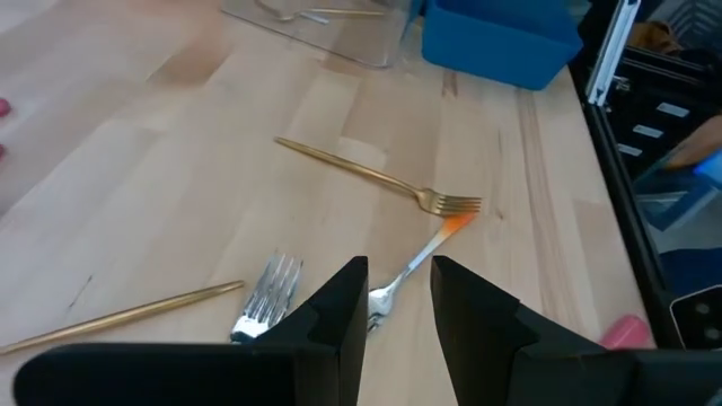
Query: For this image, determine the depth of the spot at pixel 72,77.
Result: 12.7 inches
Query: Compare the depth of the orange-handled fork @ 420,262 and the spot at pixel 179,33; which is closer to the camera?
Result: The orange-handled fork @ 420,262
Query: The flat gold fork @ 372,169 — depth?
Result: 12.6 inches
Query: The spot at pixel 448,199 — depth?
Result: 12.4 inches
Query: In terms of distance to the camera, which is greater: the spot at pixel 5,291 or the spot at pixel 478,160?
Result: The spot at pixel 478,160
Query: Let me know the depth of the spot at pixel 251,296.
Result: 9.3 inches
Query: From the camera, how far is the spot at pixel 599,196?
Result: 14.5 inches
